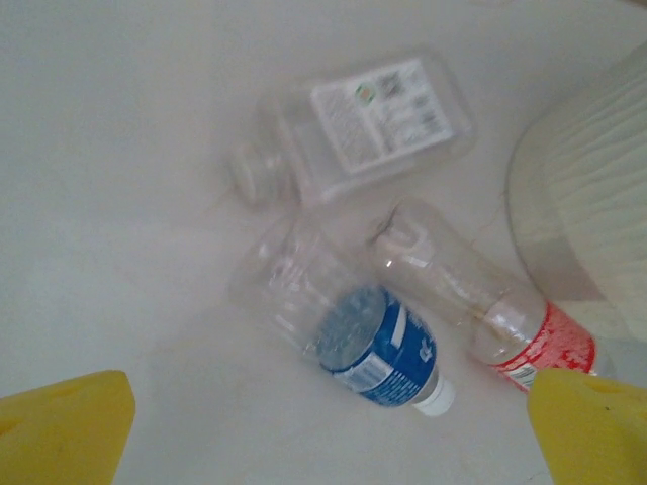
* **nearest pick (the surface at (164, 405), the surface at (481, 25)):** The surface at (164, 405).
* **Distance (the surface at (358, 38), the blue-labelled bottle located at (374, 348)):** 25.1cm.
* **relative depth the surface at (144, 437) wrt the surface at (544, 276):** -7.9cm.
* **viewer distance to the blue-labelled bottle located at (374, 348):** 21.5cm.
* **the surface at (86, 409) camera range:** 7.7cm.
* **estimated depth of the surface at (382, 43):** 33.2cm.
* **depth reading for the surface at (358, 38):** 32.7cm.
